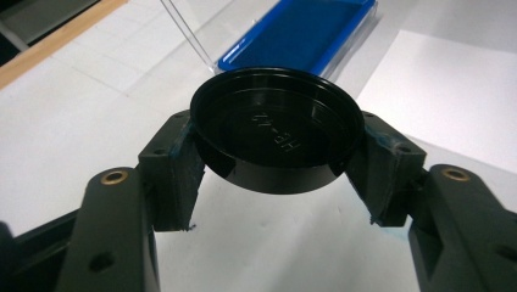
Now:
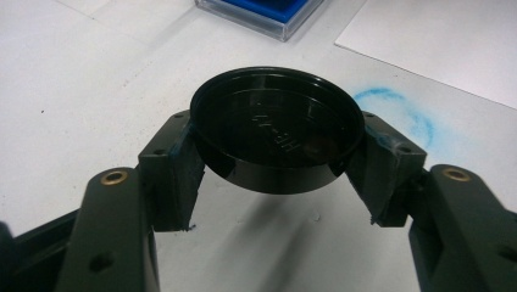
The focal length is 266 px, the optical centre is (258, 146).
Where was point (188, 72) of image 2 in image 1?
hidden
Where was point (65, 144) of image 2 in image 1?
hidden
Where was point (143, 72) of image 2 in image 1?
hidden
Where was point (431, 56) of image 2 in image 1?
[442, 124]
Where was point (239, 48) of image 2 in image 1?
hidden
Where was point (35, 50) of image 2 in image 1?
[79, 128]
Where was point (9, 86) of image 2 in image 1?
[57, 165]
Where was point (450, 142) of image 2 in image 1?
hidden
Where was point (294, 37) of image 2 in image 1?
hidden
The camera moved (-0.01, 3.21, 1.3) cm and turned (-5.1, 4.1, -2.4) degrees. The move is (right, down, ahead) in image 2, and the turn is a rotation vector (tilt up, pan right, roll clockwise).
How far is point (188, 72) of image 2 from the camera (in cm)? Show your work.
In image 1: hidden, so can't triangulate
Estimated depth ~ 17.9 cm
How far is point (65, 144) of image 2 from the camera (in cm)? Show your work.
In image 1: hidden, so can't triangulate
Estimated depth ~ 15.9 cm
